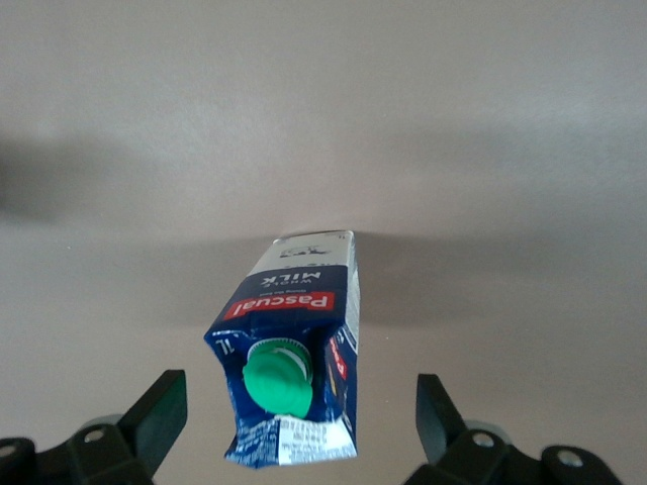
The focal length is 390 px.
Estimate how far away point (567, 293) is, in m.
0.371
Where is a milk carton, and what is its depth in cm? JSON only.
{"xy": [294, 349], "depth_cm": 18.1}
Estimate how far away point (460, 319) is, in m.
0.384
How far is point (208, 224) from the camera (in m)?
0.372
